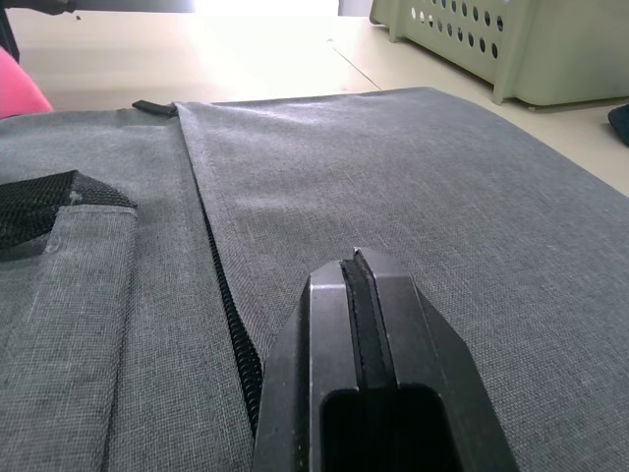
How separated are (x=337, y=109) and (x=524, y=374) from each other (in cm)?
17.4

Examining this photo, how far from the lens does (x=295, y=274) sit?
0.111 metres

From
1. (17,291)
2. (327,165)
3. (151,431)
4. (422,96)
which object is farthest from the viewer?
(422,96)

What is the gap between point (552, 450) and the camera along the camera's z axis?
7.6 cm

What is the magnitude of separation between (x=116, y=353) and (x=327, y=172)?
0.101 m

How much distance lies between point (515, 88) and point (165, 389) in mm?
344

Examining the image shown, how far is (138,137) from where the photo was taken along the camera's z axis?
19.1 centimetres

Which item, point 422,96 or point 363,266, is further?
point 422,96

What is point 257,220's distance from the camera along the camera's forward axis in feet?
0.422

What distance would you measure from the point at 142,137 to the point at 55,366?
136 mm

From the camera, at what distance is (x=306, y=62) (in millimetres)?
398

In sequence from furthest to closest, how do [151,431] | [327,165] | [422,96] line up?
[422,96]
[327,165]
[151,431]

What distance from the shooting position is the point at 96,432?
7.4cm

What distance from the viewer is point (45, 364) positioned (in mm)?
82

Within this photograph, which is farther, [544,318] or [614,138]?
[614,138]

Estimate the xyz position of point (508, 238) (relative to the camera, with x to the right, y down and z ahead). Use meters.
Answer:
(0.066, 0.002, 0.131)

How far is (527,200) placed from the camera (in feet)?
0.507

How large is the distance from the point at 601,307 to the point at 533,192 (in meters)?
0.064

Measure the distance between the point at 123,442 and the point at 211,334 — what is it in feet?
0.093

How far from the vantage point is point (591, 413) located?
3.28 inches

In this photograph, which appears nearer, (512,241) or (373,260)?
(373,260)

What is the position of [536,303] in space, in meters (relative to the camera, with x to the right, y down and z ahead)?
(0.062, 0.020, 0.107)

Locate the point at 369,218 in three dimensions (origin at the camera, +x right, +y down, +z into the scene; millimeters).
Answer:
(19, -5, 135)
